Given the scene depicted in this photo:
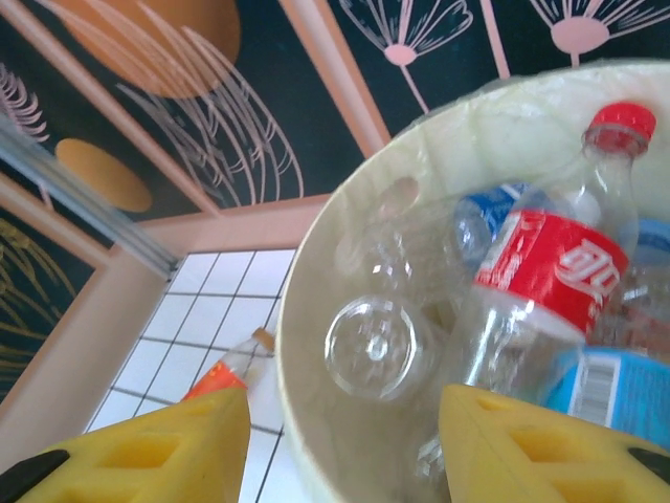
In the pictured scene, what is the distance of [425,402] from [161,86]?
0.492 meters

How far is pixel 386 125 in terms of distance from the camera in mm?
466

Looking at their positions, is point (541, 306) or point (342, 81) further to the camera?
point (342, 81)

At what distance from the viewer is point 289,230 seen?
2.311 feet

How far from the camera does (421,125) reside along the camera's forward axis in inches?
10.74

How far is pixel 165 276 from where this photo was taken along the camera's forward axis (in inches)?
36.99

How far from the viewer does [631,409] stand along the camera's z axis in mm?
182

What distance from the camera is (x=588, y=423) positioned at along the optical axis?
0.231ft

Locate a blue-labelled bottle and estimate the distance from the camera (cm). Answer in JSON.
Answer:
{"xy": [612, 393], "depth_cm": 18.7}

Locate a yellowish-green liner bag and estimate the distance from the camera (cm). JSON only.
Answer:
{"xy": [471, 115], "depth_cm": 26.8}

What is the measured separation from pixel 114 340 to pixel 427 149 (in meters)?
0.792

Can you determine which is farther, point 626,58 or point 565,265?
point 626,58

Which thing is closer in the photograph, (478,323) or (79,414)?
(478,323)

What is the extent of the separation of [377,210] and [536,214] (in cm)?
10.8

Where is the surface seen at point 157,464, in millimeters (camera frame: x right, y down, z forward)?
(-30, 36, 70)

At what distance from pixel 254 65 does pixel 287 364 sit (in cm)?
36.1

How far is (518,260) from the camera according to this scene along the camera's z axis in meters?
0.200

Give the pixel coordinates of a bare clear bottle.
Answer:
(372, 346)

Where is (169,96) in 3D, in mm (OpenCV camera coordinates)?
(-212, -203, 526)

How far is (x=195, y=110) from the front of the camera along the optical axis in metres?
0.534
